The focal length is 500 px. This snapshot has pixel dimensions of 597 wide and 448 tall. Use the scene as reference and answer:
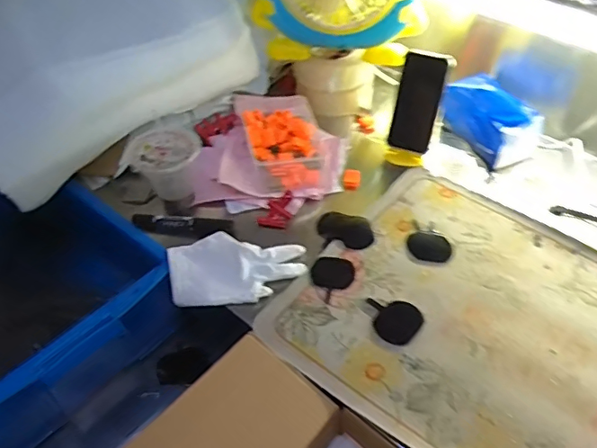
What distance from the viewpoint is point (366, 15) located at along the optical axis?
855 millimetres

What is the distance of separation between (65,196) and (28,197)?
0.186ft

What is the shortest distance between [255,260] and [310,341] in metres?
0.129

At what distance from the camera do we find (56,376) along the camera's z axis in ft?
1.948

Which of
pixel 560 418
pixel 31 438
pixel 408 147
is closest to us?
pixel 560 418

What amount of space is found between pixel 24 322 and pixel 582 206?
0.843m

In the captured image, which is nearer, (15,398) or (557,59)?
(15,398)

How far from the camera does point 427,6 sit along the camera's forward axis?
93.7 centimetres

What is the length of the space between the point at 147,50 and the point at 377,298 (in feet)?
1.438

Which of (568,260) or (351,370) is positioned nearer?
(351,370)

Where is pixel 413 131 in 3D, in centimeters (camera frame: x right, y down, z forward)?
(17.9, -14.4, 78.3)

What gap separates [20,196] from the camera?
0.747 meters

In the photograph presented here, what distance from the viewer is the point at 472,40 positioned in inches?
39.26

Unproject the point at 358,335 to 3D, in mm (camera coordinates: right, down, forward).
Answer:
(69, 129, 582)

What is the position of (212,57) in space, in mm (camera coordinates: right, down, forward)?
(-123, -240, 731)

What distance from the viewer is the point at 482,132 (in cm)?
79.6

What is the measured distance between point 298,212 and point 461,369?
306mm

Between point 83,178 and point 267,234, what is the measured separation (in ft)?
0.904

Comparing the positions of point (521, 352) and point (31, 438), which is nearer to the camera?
point (521, 352)

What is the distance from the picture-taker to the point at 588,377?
0.539 m

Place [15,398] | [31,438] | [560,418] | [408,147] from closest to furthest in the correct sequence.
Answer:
[560,418], [15,398], [31,438], [408,147]

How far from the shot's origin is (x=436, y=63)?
743mm

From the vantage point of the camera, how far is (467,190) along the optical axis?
2.439ft
